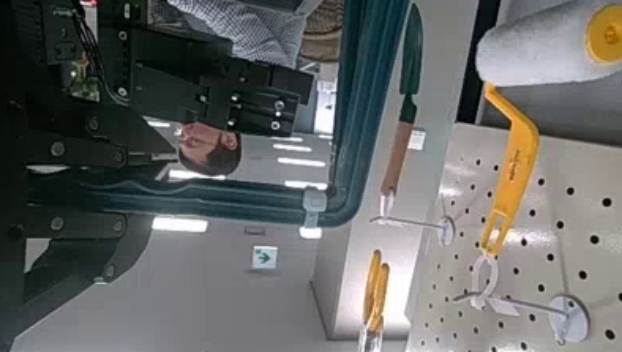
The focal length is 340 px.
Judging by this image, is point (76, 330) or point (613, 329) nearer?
point (613, 329)

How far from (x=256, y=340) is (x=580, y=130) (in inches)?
97.52

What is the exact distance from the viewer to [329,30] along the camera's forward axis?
1.404 m

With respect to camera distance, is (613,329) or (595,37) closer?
(595,37)

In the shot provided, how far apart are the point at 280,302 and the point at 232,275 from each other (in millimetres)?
487

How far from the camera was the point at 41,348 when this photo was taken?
7.116ft

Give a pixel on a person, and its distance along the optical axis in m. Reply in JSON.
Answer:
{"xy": [247, 16], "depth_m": 0.890}

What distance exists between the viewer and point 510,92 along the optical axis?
38.1 cm

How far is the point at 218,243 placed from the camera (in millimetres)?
3242

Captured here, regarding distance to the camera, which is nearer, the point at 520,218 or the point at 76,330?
the point at 520,218

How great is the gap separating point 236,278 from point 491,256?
2867mm

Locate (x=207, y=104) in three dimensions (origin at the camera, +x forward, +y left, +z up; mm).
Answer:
(187, 56, 39)

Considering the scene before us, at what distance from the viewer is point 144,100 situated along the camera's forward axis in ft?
0.671

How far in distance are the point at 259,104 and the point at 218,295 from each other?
278.1 cm

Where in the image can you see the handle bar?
(357, 111)

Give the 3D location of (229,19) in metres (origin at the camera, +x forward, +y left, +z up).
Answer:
(0.870, 0.206, 0.398)

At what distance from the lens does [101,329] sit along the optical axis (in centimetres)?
231.1

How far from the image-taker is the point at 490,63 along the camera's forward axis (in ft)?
0.729

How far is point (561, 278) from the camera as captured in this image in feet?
0.884
